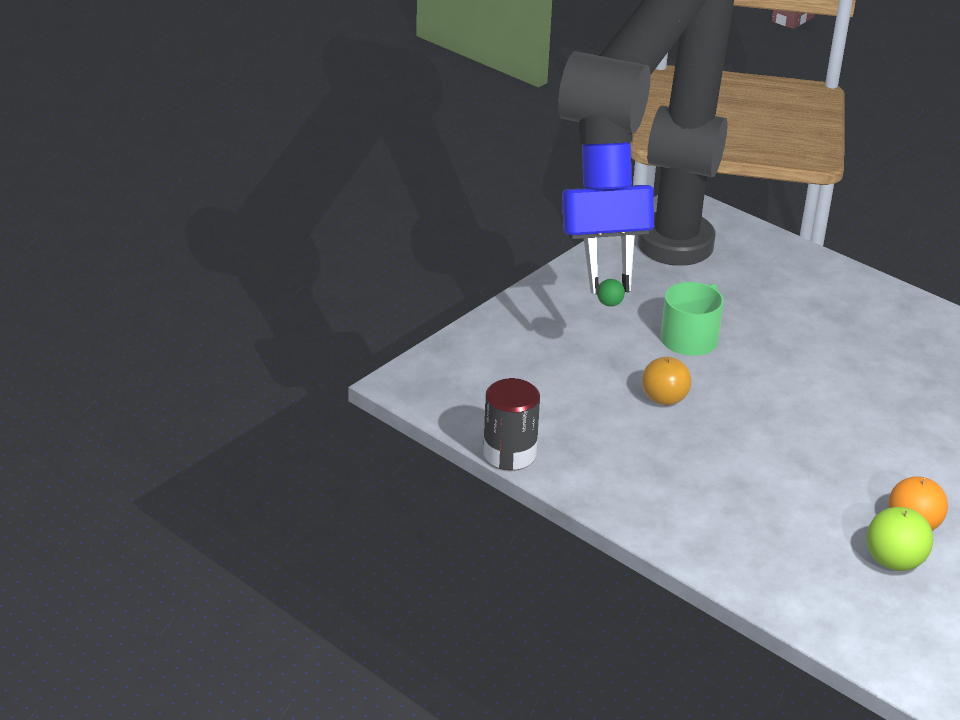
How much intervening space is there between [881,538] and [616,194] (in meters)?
0.60

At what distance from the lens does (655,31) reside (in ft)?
7.81

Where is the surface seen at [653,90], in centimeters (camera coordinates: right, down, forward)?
(37.9, -58.9, 367.3)

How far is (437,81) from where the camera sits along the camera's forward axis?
15.347 feet

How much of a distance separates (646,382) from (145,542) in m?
1.16

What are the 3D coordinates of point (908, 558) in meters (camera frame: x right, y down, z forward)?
(0.544, 0.252, 2.137)

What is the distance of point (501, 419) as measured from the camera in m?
2.27

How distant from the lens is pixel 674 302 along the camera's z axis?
258.6cm

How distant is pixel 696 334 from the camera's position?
252.7 centimetres

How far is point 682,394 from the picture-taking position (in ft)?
7.94

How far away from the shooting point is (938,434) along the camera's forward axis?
7.916 ft

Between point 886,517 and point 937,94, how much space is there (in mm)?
2824

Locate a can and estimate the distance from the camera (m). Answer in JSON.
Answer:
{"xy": [511, 424], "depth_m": 2.266}

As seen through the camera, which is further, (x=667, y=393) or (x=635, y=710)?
(x=635, y=710)

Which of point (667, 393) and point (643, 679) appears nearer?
point (667, 393)

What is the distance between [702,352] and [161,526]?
117.2cm

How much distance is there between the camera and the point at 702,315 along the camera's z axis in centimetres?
250.7

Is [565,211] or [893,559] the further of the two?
[565,211]
